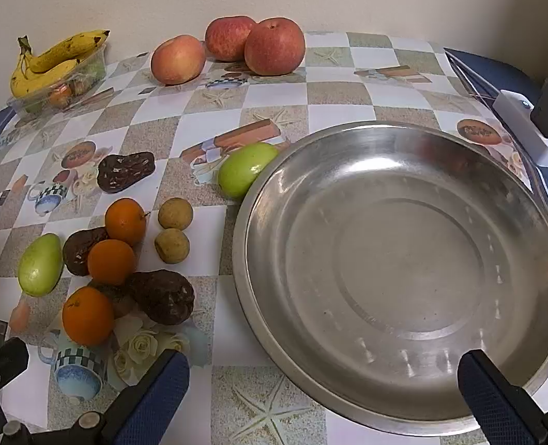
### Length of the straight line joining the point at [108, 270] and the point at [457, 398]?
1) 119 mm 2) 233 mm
2

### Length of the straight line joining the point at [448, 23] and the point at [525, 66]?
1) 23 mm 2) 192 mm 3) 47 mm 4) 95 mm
2

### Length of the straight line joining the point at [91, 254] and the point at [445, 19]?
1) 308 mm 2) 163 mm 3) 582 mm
3

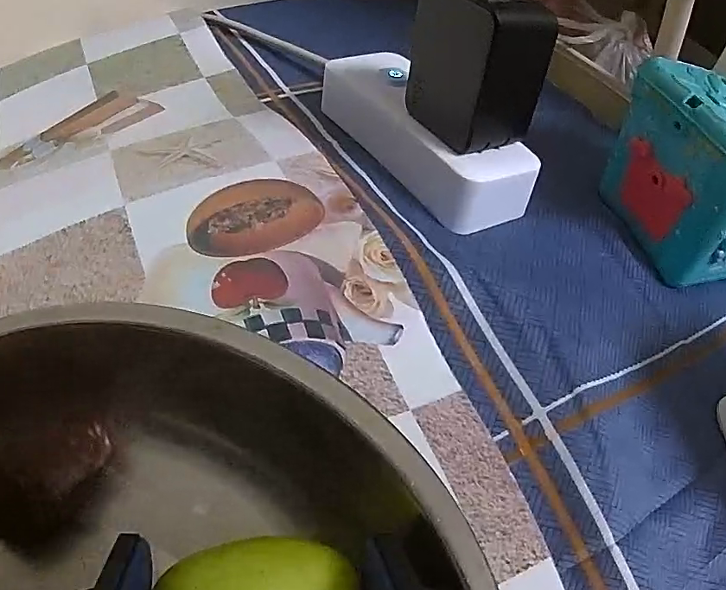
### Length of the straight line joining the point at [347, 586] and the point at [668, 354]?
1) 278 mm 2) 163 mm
2

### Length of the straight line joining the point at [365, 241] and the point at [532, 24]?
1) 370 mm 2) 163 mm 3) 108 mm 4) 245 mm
3

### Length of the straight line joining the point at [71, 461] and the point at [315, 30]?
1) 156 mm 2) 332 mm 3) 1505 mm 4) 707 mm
2

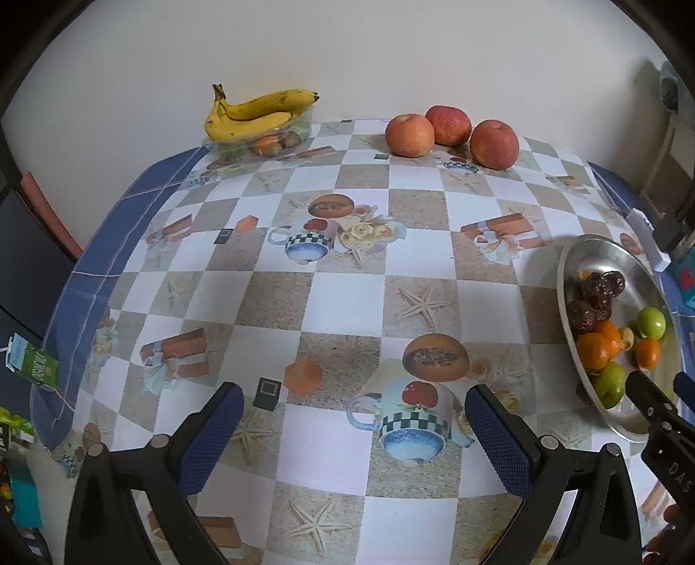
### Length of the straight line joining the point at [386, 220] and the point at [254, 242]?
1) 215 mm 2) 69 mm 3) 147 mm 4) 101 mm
3

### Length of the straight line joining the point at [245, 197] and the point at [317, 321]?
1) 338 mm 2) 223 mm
2

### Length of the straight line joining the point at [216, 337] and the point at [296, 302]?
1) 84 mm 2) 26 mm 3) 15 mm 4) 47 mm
1

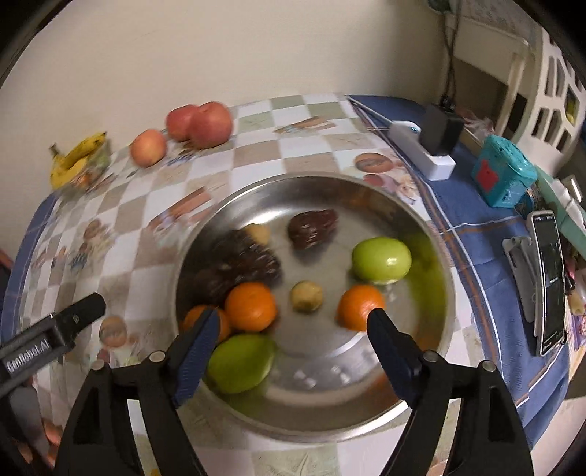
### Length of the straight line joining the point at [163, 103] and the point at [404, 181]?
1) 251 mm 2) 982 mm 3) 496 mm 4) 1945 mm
3

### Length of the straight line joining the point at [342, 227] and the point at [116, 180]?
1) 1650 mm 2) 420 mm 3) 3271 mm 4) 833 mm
2

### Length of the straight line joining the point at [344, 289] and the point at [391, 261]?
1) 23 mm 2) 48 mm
2

